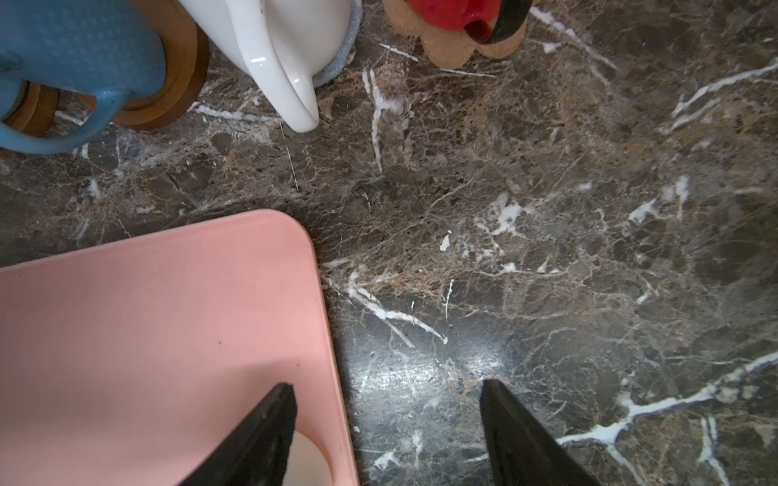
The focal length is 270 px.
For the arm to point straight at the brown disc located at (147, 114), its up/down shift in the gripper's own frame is 75 mm up.
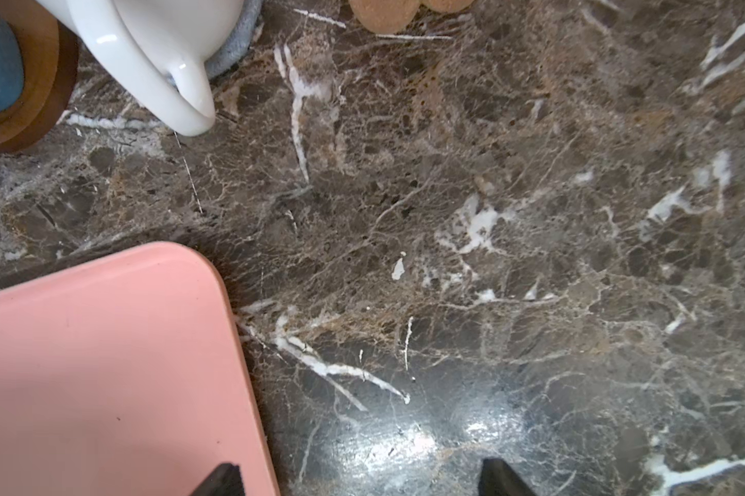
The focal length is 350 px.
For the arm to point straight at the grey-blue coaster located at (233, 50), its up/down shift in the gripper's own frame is 108 mm up.
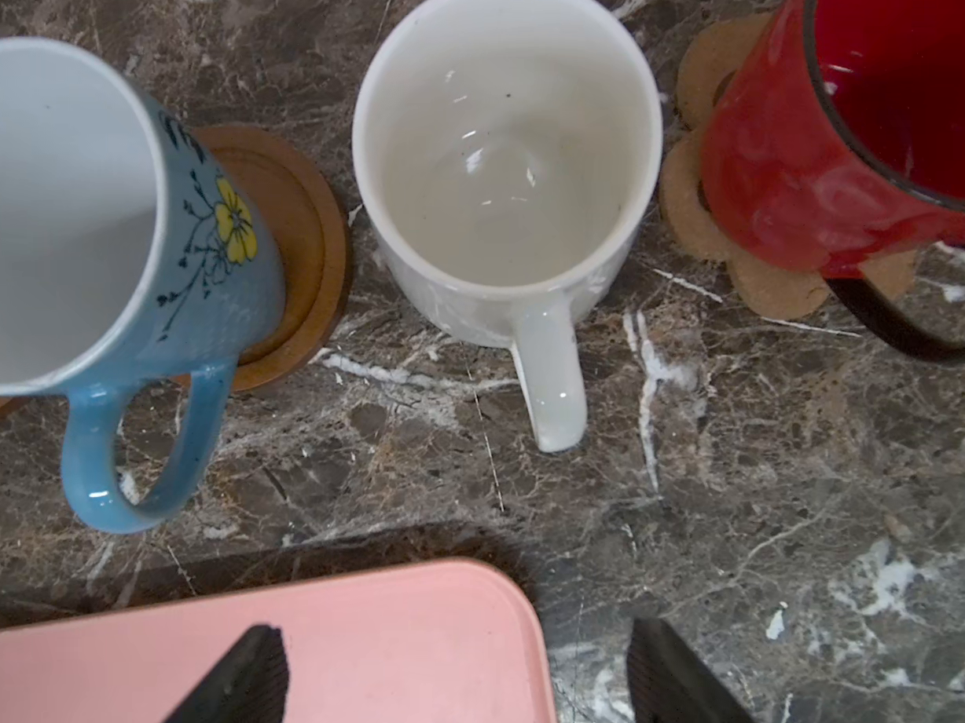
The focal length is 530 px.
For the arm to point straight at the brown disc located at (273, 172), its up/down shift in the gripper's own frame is 48 mm up.
